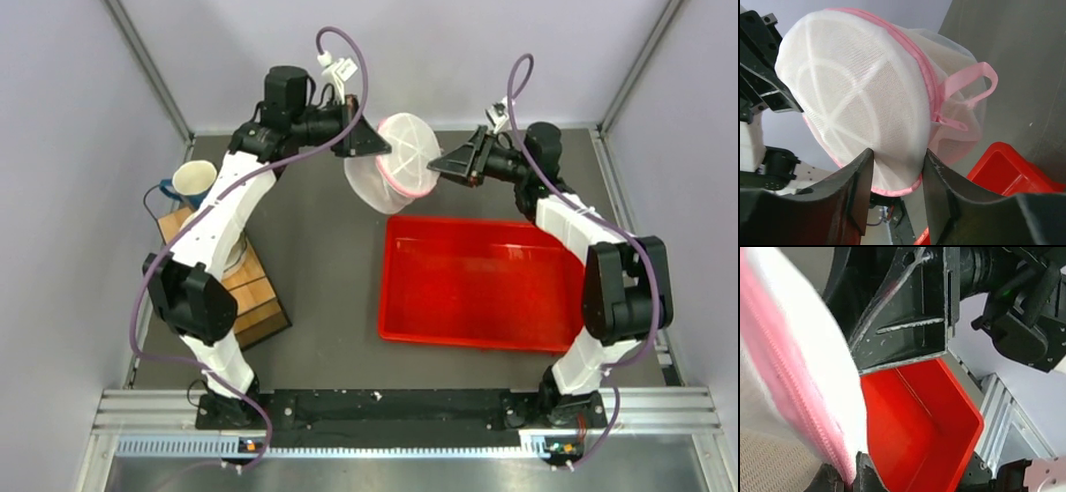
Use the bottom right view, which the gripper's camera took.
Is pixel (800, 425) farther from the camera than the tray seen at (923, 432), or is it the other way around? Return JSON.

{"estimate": "tray seen at (923, 432)"}

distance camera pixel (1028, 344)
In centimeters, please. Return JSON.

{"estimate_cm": 34.7}

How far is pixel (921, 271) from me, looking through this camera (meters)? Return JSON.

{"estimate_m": 0.259}

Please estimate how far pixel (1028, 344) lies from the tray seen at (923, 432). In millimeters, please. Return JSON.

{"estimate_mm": 358}

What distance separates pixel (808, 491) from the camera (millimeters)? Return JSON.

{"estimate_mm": 99}

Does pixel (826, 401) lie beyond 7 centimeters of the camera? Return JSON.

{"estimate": true}

